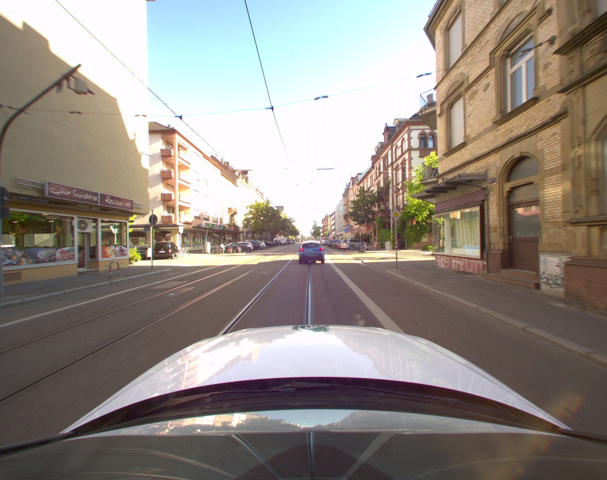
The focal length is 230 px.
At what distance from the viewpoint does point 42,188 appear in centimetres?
875

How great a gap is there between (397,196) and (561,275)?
2986cm

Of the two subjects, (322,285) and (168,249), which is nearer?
(322,285)

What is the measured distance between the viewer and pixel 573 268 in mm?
4709

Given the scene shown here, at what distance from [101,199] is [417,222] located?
29231 millimetres

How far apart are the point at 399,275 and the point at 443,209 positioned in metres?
4.43

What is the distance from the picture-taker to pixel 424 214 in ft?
83.0

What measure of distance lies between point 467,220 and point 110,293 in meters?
14.2

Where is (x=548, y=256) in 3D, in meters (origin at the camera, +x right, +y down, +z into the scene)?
(6.20, 0.46, 5.86)

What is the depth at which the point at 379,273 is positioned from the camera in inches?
400

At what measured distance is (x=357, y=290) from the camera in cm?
688

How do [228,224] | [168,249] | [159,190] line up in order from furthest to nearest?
[228,224], [159,190], [168,249]

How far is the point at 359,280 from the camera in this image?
8.41 meters

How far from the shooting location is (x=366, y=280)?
27.5 ft

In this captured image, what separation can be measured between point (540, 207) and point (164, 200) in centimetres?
3376

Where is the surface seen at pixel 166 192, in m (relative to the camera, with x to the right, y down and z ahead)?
(-18.76, -6.09, 30.13)

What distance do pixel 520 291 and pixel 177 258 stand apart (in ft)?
84.8

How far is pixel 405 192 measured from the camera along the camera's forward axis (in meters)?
30.4

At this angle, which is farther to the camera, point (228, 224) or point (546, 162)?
point (228, 224)

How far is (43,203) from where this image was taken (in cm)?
932

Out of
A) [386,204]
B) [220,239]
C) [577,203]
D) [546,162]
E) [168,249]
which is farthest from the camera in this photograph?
[220,239]

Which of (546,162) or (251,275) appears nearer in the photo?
(546,162)

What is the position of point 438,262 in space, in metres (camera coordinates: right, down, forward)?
(6.70, 1.21, 11.66)
